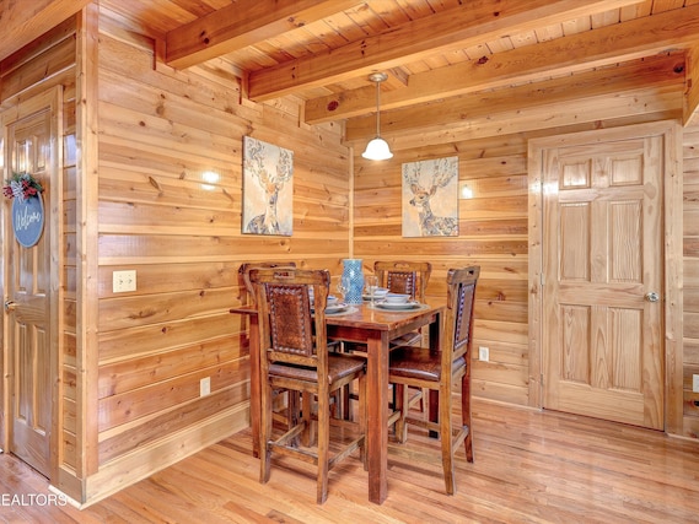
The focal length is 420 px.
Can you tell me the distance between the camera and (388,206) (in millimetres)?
4145

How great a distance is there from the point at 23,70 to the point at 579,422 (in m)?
4.39

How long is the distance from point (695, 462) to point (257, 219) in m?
3.25

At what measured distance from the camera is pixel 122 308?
231 centimetres

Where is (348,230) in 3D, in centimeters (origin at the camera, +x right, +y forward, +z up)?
(-1, 432, 33)

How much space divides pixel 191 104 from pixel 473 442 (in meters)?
2.89

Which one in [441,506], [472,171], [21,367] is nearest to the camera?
[441,506]

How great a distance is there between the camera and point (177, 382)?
262 centimetres

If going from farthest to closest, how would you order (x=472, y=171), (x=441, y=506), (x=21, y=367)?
(x=472, y=171)
(x=21, y=367)
(x=441, y=506)

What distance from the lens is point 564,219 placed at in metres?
3.32

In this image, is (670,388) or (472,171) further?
(472,171)

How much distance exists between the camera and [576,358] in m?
3.30

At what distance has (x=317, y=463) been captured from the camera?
7.14 feet

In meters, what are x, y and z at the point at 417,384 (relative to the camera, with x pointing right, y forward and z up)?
(0.37, 2.28, -0.66)

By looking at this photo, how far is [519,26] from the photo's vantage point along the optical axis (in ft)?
6.92

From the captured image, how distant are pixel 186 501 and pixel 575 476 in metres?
2.14

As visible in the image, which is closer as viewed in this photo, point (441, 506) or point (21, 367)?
point (441, 506)

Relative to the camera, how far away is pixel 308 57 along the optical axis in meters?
2.89

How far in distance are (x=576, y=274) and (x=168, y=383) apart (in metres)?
3.03

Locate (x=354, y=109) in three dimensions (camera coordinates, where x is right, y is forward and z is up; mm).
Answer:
(42, 3494, 1262)

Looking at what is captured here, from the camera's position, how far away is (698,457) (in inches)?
103

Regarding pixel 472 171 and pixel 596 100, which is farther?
pixel 472 171

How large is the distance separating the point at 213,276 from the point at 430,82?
213 centimetres
